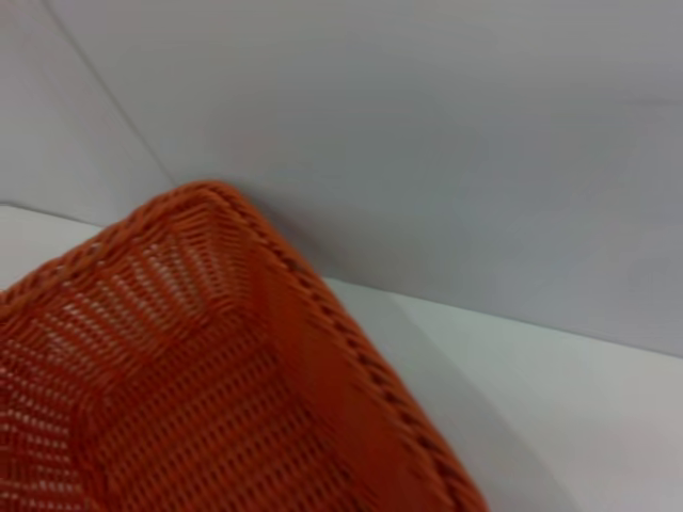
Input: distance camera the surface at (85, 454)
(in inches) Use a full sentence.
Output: The surface at (85, 454) lies at roughly 17 in from the camera.
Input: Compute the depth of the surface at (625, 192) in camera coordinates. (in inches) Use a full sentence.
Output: The surface at (625, 192) lies at roughly 10 in from the camera.
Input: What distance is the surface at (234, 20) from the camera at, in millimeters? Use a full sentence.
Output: The distance between the lens and the surface at (234, 20) is 297 mm.
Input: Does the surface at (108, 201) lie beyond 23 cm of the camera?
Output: yes
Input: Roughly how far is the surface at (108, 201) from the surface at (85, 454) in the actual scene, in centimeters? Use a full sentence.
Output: Going straight from the surface at (108, 201) to the surface at (85, 454) covers 21 cm.
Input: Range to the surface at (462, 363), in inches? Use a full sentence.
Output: The z-distance from the camera to the surface at (462, 363) is 15 in.
